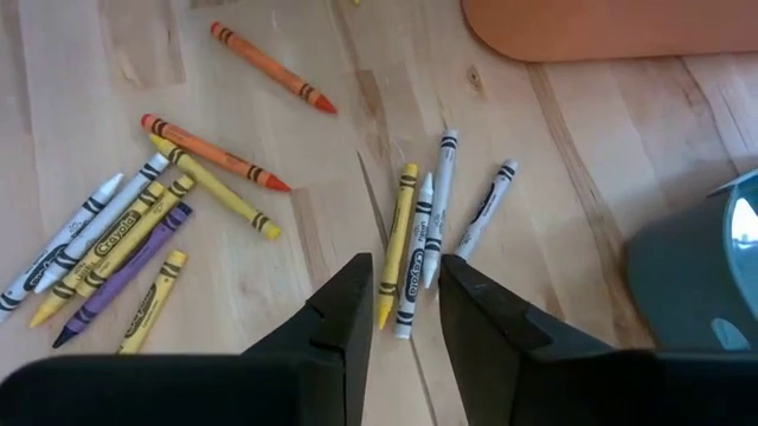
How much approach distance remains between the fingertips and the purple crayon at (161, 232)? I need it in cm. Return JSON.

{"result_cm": 9.0}

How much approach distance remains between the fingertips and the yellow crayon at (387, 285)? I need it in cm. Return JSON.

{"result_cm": 8.1}

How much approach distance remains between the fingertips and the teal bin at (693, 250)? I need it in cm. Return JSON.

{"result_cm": 5.1}

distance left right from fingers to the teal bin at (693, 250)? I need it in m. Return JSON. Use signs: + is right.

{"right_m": 0.125}

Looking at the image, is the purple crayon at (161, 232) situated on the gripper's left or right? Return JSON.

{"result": "left"}

